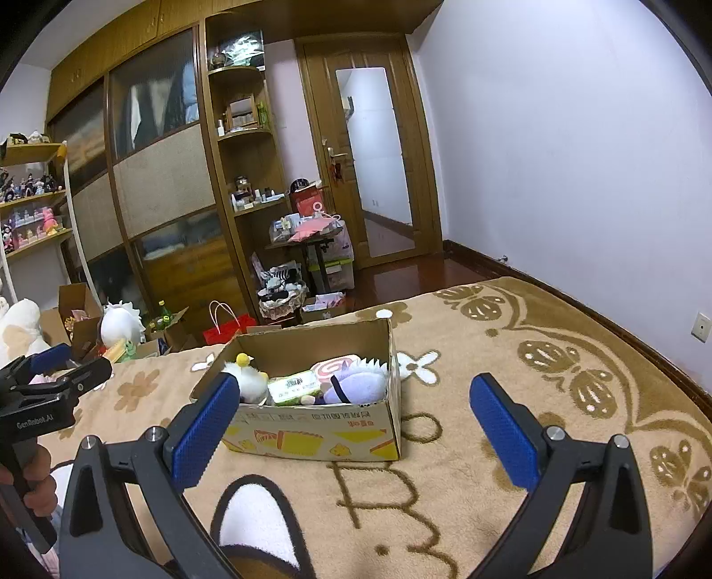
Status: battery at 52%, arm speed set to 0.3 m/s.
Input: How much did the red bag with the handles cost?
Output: Can't tell from the photo.
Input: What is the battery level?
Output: 52%
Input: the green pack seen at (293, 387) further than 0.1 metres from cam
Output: Yes
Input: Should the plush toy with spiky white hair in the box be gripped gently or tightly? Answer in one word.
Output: Gently
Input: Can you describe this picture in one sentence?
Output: A gripper with blue pads is in front of an open cardboard box of soft toys and packages on a patterned tan blanket, with shelves, a wardrobe and a wooden door behind.
